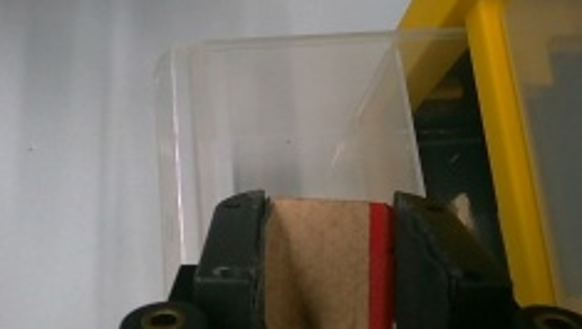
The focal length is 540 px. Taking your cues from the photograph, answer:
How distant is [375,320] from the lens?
0.08 m

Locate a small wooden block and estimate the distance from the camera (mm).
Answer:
(320, 293), 81 mm

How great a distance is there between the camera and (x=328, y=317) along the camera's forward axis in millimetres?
81

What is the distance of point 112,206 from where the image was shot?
0.829ft

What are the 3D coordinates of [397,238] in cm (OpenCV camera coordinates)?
(1.6, 1.2, 8.4)

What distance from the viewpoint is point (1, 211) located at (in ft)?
0.81

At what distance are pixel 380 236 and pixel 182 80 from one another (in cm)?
10.2

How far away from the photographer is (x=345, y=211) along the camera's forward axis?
80 millimetres

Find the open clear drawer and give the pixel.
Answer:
(283,132)

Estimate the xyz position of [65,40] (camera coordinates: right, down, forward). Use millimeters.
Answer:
(-117, -64, 278)

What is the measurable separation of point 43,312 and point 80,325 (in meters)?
0.02

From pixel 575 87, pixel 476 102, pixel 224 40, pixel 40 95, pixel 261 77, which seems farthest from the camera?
pixel 40 95

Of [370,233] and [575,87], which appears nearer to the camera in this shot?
[370,233]

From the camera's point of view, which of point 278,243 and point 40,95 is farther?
point 40,95

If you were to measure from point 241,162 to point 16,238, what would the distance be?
0.365 feet

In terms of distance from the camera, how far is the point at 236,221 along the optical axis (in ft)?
0.27

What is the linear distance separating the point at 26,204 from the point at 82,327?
6.5 centimetres

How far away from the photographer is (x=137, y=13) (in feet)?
0.94

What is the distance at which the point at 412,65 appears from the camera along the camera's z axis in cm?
19.9
